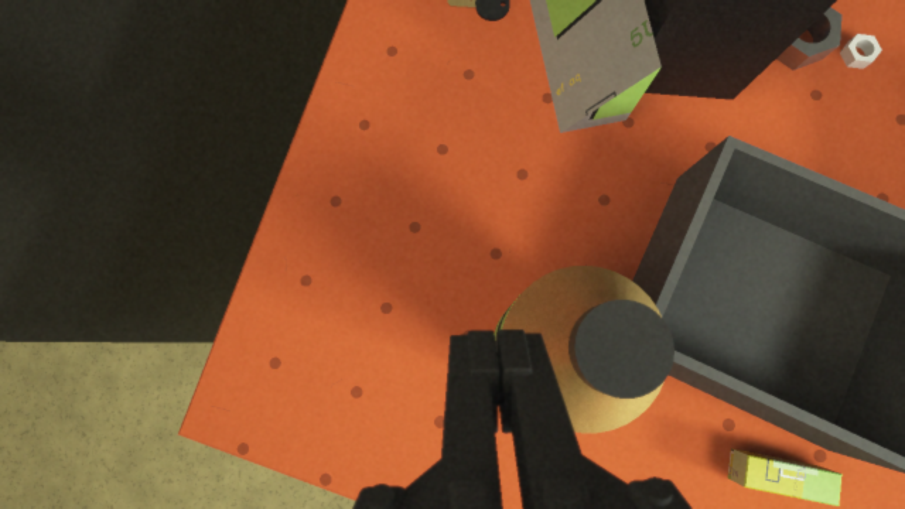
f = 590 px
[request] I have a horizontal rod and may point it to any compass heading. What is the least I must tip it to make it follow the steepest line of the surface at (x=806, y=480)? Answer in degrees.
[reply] 0 degrees.
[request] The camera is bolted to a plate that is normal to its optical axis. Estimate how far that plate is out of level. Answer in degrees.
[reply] 9 degrees.
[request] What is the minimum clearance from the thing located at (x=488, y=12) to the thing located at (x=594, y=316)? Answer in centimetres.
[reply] 20.1 centimeters.
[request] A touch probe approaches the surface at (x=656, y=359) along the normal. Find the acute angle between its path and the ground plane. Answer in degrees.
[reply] 90 degrees.
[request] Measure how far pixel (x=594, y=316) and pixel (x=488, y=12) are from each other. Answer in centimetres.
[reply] 31.2 centimeters.
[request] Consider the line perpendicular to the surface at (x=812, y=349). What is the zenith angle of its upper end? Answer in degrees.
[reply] 0 degrees.
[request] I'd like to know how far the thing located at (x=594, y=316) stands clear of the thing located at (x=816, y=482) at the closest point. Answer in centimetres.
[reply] 9.9 centimeters.
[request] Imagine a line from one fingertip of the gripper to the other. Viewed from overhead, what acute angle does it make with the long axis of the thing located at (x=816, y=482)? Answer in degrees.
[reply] 12 degrees.
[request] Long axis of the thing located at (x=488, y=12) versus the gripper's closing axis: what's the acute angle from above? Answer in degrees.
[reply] 14 degrees.
